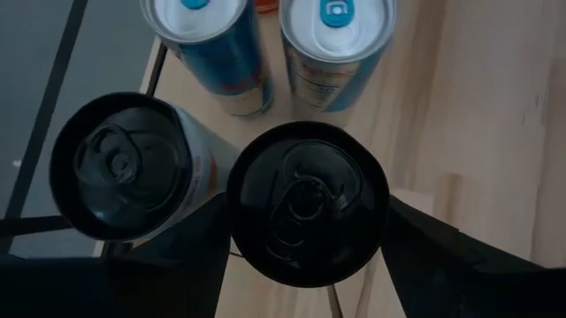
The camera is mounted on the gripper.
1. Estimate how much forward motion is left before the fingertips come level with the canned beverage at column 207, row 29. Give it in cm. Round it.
4cm.
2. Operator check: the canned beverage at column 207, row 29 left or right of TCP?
Left.
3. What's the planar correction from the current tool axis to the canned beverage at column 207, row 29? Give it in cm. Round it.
Left by 5cm, then up by 7cm.
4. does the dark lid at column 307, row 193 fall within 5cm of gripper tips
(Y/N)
Y.
